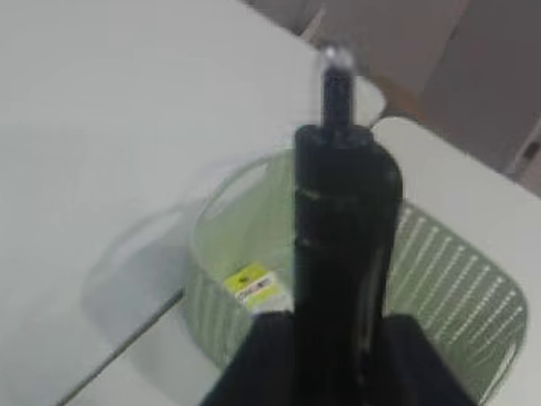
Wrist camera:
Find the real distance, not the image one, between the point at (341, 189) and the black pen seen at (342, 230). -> 0.6 centimetres
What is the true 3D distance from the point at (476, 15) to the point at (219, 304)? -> 138.8 centimetres
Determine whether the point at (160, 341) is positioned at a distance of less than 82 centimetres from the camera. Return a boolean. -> true
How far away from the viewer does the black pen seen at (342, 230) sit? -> 10.4 centimetres
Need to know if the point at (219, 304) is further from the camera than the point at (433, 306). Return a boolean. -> false
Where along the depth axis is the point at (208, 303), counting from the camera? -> 46.4 centimetres
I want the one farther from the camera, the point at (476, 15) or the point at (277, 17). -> the point at (277, 17)
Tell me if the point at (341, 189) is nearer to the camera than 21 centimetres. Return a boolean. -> true
